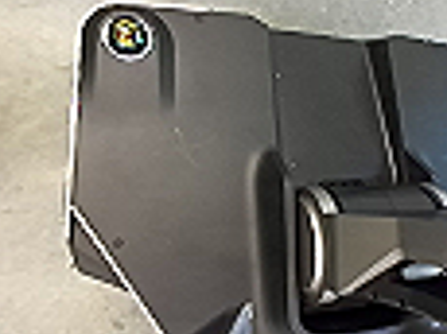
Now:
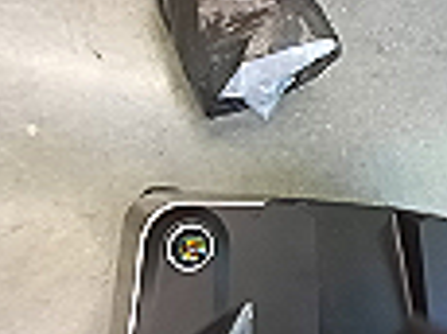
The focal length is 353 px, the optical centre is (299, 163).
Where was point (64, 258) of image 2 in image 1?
[44, 120]
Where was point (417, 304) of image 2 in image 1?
[390, 121]
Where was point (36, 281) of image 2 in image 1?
[22, 142]
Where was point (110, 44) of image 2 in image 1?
out of view
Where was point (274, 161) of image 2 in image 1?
hidden
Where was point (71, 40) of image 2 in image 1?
out of view
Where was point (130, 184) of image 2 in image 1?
hidden
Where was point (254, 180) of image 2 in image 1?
hidden
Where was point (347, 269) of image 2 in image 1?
[312, 86]
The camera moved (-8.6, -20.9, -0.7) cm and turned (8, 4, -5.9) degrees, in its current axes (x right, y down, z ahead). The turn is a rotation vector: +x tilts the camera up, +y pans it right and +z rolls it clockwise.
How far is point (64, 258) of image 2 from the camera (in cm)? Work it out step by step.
In image 1: (44, 120)
Lens distortion: small
With the camera's turn undone = (44, 120) rotated by (-8, -4, 5.9) degrees = (12, 140)
Parallax in y = 140 - 258 = -118 px
Pixels from centre = 140 - 163 = -23 px
Depth = (focal length * move down - pixels from centre * move ahead) / parallax = (353 * (-20.9) - (-23) * (-0.7)) / (-118) = (-7377.7 - 16.1) / (-118) = -7393.8 / (-118) = 62.7 cm
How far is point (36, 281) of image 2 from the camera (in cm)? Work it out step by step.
In image 1: (22, 142)
Lens distortion: small
With the camera's turn undone = (22, 142) rotated by (-8, -4, 5.9) degrees = (-17, 160)
Parallax in y = 160 - 281 = -121 px
Pixels from centre = 160 - 163 = -3 px
Depth = (focal length * move down - pixels from centre * move ahead) / parallax = (353 * (-20.9) - (-3) * (-0.7)) / (-121) = (-7377.7 - 2.1) / (-121) = -7379.8 / (-121) = 61.0 cm
